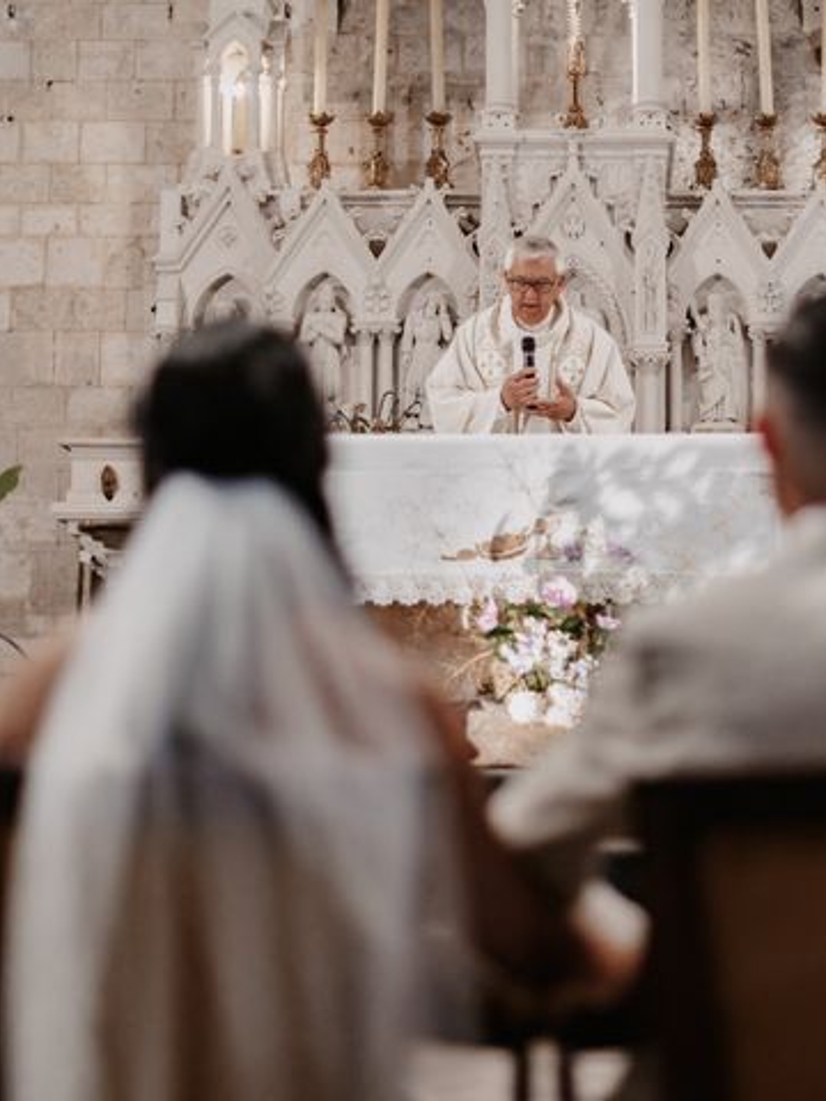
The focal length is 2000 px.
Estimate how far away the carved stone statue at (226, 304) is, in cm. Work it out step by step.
Endpoints: (202, 309), (253, 309)
Real size ≈ 22.5 cm
Size in the image = 253 - 202 = 51 px
Depth = focal length × real size / size in the image = 2000 × 22.5 / 51 = 882.4 cm
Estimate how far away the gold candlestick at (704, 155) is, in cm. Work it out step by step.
Endpoints: (705, 113), (705, 189)
Real size ≈ 33.4 cm
Size in the image = 189 - 113 = 76 px
Depth = focal length × real size / size in the image = 2000 × 33.4 / 76 = 878.9 cm
